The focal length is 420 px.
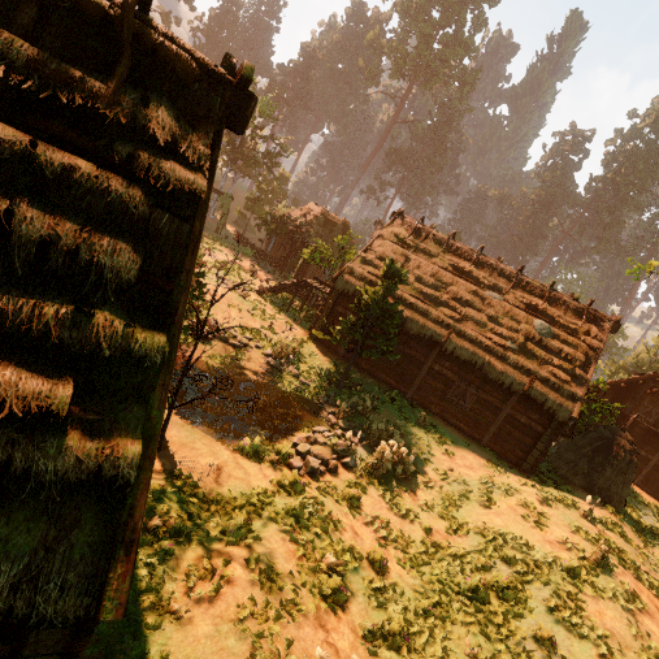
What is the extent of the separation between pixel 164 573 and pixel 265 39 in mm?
86768

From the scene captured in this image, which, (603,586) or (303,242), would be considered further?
(303,242)

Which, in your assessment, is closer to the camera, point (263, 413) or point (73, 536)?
point (73, 536)

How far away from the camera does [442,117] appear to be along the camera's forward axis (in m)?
68.3

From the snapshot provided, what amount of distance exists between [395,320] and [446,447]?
227 inches

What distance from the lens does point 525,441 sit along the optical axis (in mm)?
18175

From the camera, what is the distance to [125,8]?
5.06 meters

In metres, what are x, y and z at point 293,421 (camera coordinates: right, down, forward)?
(-1.37, 3.56, 15.85)

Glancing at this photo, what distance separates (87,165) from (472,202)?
81.7 m

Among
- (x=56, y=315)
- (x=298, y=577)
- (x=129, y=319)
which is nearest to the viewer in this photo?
(x=56, y=315)

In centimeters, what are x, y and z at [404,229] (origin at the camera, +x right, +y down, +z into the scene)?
(421, -551, 2319)

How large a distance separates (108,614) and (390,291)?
50.2ft

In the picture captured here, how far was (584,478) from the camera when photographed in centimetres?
1758

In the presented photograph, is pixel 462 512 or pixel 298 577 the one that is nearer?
pixel 298 577

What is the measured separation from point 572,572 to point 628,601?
53.2 inches

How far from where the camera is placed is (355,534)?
10.5 meters

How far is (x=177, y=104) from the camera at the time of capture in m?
5.40

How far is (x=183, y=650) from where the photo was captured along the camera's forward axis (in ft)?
20.5

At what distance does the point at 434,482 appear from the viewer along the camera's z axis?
48.1ft

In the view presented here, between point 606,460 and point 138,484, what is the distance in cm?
1976

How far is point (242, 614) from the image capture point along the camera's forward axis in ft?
22.2

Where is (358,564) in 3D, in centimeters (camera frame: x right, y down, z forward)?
(67, 542, 935)

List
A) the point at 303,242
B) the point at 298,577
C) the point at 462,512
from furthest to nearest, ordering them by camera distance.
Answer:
the point at 303,242
the point at 462,512
the point at 298,577
